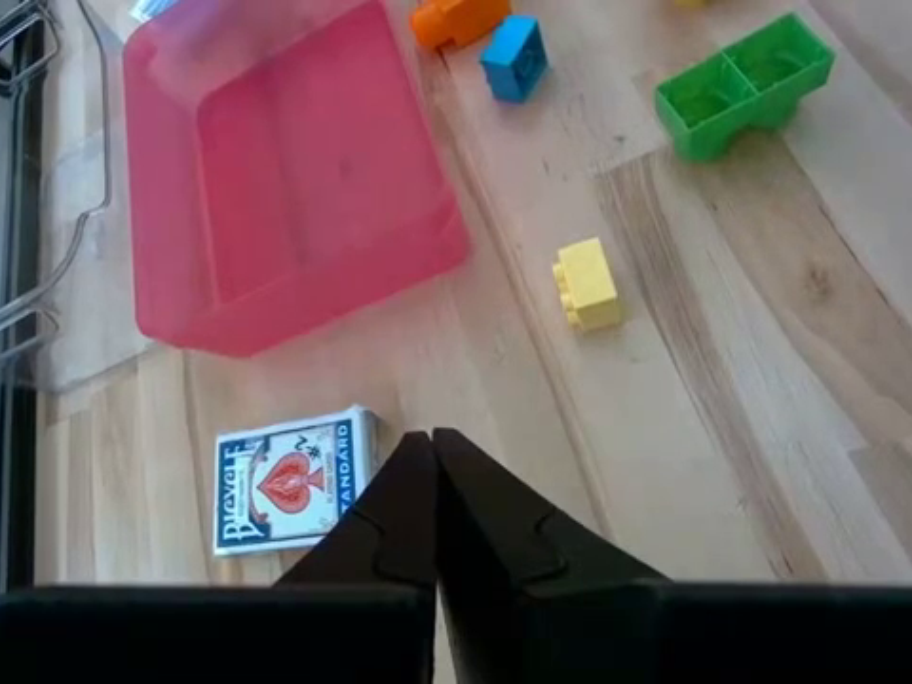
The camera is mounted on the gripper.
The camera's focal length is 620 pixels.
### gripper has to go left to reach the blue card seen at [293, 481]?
Yep

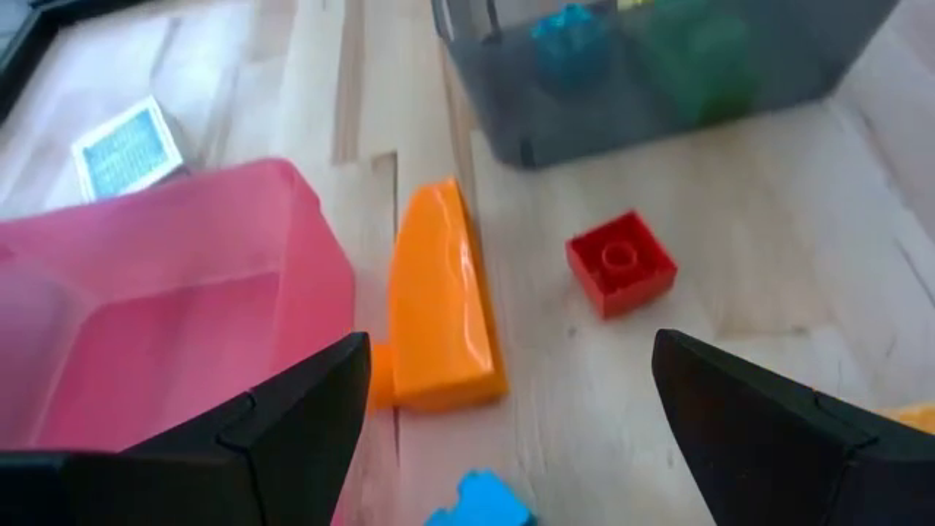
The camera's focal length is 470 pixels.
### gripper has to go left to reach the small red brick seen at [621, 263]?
Nope

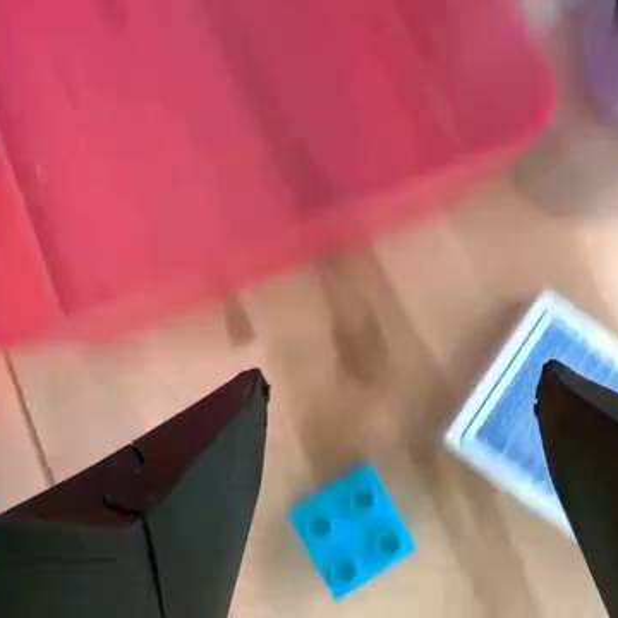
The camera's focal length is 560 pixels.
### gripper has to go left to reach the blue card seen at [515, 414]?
Nope

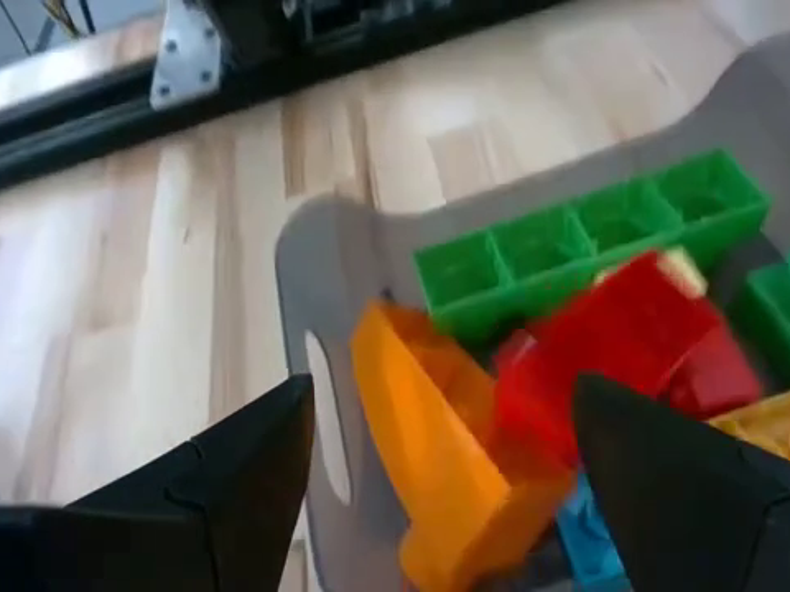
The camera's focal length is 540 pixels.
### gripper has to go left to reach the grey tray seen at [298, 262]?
Yep

